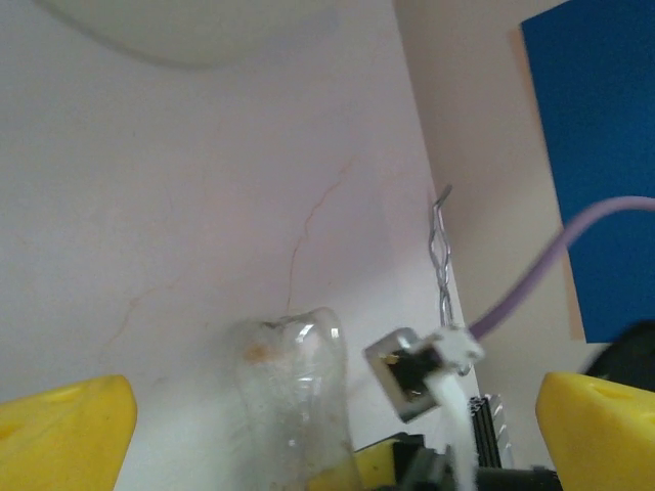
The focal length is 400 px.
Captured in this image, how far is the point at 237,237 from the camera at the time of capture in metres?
0.24

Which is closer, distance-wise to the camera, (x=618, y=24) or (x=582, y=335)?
(x=618, y=24)

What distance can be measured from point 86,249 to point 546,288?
0.53 m

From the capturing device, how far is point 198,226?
224 mm

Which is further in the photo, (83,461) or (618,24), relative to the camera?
(618,24)

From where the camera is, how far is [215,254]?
23.0cm

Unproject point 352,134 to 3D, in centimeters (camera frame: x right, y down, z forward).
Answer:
(2.3, -10.3, 37.4)

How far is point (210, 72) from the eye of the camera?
249mm

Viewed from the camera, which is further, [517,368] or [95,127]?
[517,368]

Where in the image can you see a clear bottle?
[292, 390]

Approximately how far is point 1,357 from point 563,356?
0.59m

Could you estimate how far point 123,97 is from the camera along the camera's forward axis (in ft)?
0.66

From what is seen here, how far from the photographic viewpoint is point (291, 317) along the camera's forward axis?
27.0 centimetres

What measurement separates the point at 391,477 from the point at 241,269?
151 mm

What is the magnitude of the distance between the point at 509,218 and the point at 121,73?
48.6 cm

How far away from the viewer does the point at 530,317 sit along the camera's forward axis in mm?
544

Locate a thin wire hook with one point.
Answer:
[441,255]

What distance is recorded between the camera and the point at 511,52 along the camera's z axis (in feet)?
1.65

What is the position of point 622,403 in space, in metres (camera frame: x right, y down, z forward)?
(0.054, 0.029, 0.073)
